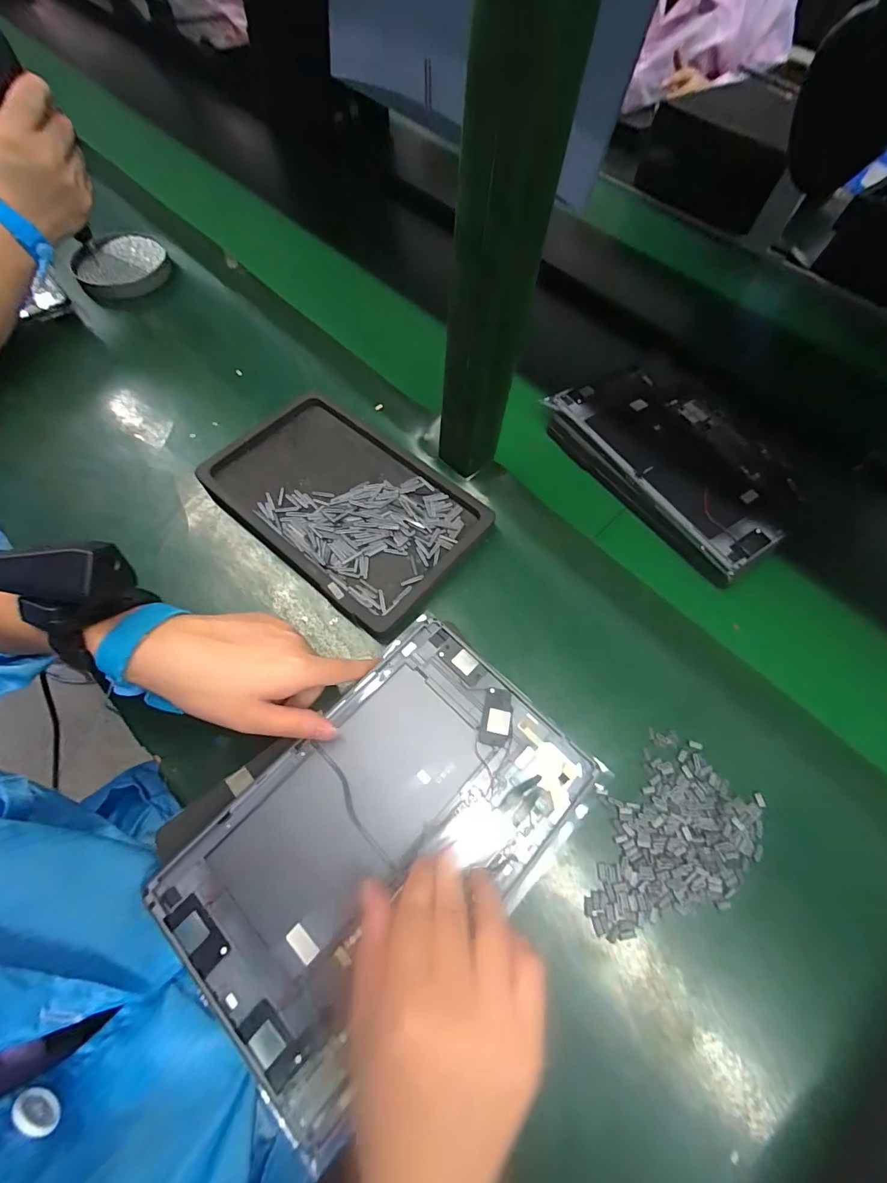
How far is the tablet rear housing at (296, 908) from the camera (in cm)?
29.1
